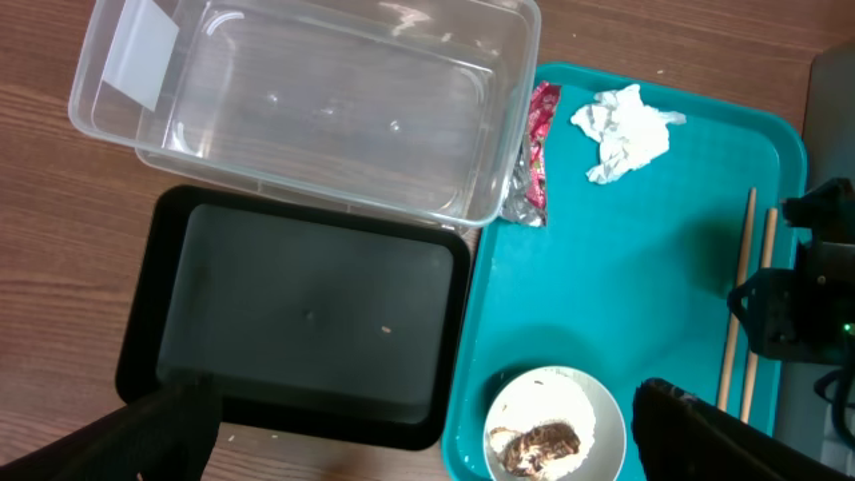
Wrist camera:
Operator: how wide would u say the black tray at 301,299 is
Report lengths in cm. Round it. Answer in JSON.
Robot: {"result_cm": 28}
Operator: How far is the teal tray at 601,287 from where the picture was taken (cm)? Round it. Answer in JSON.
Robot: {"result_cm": 42}
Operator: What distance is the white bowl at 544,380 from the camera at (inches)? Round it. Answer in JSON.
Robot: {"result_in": 15}
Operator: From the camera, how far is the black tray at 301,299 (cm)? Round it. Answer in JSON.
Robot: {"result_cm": 40}
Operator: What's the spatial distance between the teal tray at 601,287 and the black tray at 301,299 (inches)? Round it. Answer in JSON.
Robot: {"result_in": 11}
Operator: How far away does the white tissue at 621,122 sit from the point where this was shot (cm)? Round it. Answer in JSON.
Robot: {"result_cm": 40}
